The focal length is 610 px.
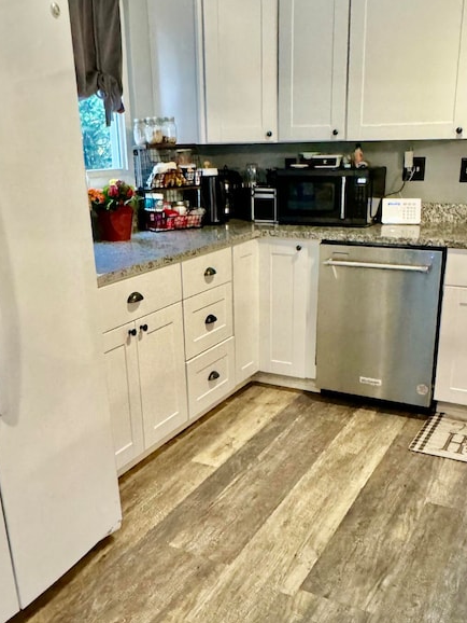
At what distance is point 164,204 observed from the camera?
328 centimetres

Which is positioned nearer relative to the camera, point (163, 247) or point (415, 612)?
point (415, 612)

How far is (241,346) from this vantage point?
11.1 feet

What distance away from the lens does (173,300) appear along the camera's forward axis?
2720 millimetres

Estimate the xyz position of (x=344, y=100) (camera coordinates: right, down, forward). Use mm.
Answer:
(584, -1098, 3280)

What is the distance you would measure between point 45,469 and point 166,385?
3.18 feet

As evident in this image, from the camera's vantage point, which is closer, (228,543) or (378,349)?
(228,543)

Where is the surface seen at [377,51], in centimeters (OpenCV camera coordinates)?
(72, -130, 315)

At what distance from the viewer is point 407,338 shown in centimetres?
308

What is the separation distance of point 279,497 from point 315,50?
7.55ft

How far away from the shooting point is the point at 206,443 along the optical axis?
2.94m

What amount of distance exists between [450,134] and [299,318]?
3.91ft

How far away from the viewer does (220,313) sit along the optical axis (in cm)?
311

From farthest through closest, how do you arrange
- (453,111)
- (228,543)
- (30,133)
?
(453,111) > (228,543) > (30,133)

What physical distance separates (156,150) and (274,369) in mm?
1393

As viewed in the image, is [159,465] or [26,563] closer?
[26,563]

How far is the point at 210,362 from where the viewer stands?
308 centimetres

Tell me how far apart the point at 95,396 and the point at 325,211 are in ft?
6.04

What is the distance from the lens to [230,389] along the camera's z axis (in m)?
3.34

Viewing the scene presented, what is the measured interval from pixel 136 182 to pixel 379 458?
6.50 feet

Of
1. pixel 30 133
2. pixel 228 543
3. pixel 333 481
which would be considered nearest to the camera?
pixel 30 133

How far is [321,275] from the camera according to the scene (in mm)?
3229

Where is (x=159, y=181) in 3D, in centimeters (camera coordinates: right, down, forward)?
(-39, -68, 327)
